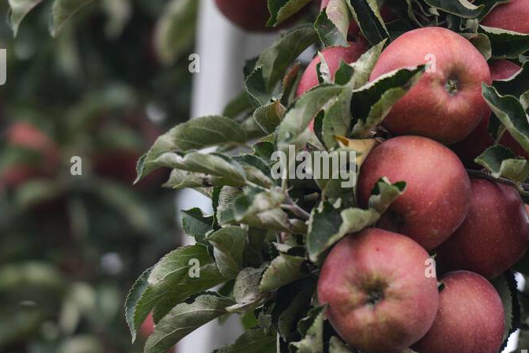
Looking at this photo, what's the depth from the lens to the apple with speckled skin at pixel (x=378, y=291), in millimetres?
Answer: Close to 1064 mm.
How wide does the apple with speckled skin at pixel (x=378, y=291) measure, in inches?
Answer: Something like 2.9 in.
